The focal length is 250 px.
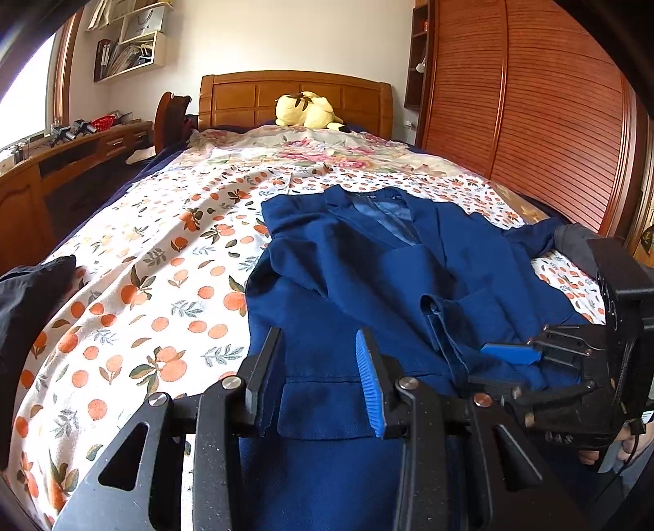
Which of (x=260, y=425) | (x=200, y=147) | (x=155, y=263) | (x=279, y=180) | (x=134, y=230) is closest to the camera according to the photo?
(x=260, y=425)

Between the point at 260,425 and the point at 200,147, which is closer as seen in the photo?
the point at 260,425

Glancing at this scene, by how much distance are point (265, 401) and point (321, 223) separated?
280mm

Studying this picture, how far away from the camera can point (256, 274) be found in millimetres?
253

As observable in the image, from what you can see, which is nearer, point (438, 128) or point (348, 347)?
point (348, 347)

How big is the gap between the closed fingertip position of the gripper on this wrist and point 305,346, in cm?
6.2

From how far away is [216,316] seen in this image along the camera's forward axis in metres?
0.22

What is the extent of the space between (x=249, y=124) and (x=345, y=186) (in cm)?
121.8

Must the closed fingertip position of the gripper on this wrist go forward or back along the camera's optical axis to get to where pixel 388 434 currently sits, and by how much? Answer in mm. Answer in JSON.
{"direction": "back", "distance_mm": 68}

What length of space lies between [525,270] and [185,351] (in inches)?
18.47

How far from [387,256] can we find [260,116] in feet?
5.11

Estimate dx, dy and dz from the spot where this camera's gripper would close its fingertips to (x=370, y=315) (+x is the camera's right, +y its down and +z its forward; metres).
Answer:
(0.044, 0.001, 0.086)

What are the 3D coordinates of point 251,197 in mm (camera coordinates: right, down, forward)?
(-138, -155, 474)

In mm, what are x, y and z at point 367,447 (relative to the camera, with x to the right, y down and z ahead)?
(27, 101, 121)

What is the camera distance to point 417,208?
0.45m

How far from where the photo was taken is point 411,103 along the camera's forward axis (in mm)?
1492

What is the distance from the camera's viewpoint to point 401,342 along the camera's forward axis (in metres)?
0.20

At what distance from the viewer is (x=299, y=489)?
0.10 meters

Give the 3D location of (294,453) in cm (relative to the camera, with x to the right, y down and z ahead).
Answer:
(-1.5, 10.3, 11.8)

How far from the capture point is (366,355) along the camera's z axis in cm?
9.7

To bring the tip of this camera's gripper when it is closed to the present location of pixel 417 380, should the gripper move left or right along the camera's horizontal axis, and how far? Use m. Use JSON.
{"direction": "right", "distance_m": 0.033}

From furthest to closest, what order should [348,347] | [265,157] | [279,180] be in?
[265,157] > [279,180] > [348,347]

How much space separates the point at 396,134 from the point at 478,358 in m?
1.98

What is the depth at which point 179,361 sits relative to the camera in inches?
6.79

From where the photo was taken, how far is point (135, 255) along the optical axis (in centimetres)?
27.3

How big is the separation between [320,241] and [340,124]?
1.46m

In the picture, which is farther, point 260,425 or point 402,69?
point 402,69
